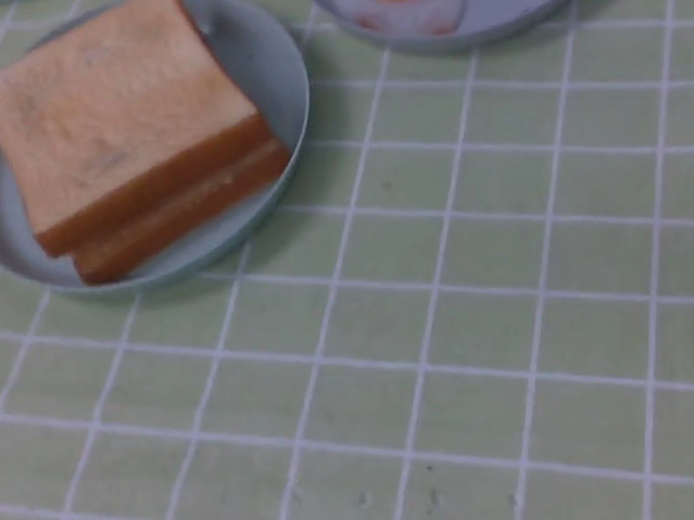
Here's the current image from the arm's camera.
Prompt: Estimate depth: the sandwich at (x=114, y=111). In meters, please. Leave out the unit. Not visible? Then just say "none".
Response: 0.487

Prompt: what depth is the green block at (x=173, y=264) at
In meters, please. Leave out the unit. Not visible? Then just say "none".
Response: none

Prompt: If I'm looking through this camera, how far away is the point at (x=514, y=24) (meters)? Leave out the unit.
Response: 0.494

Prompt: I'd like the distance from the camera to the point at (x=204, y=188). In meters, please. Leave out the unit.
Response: 0.480

